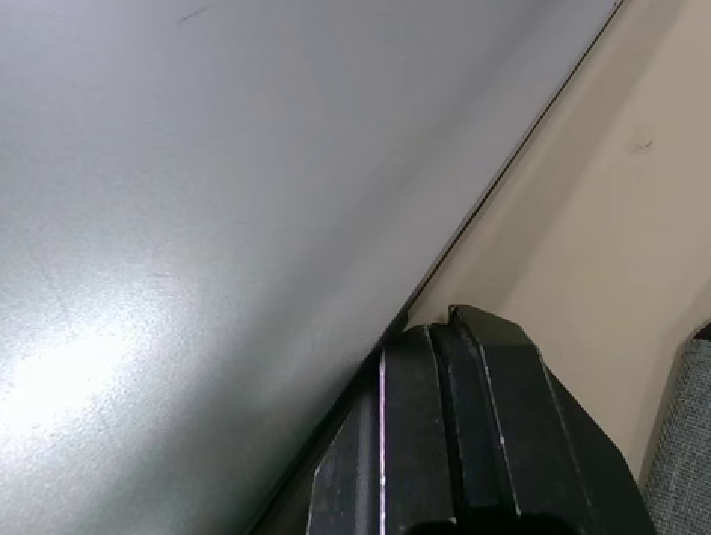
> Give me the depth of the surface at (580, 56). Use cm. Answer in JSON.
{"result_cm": 11.7}
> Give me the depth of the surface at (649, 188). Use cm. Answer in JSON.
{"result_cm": 11.6}
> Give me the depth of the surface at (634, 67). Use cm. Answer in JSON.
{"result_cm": 12.7}
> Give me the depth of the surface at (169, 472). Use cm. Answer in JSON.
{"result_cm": 7.4}
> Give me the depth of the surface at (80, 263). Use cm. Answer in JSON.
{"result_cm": 8.5}
